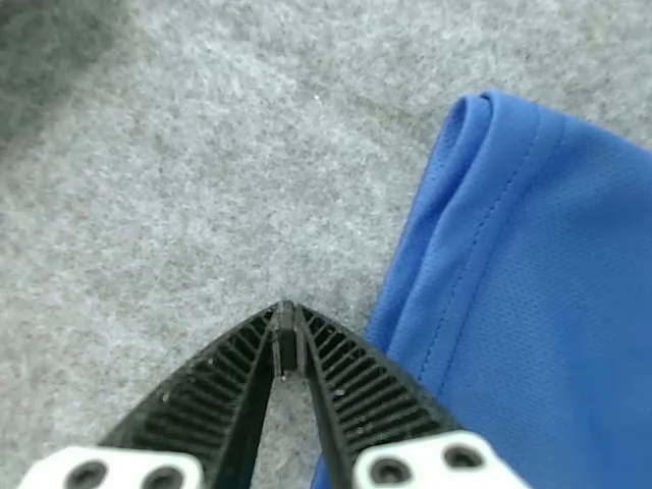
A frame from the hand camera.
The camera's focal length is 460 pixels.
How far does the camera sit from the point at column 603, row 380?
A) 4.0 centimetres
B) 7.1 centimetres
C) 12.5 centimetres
C
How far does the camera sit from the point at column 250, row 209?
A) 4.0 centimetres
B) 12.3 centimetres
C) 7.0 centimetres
B
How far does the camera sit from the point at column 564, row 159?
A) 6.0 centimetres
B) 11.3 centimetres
B
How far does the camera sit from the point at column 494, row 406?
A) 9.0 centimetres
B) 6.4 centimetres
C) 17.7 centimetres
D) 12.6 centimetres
D
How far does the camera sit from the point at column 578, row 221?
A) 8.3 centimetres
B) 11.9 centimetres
B
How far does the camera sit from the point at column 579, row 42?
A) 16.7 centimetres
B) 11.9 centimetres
B
